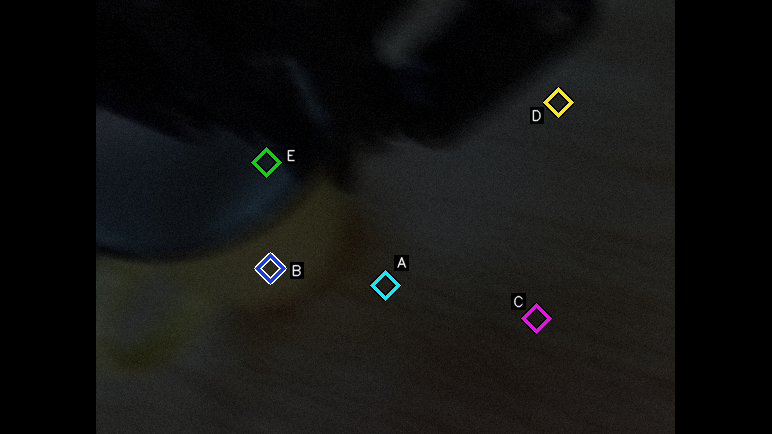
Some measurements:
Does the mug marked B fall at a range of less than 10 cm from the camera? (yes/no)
no

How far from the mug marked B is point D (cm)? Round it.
16

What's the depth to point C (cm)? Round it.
19

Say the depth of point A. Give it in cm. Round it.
21

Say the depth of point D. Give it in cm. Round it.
22

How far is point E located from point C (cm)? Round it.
13

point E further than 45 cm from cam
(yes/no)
no

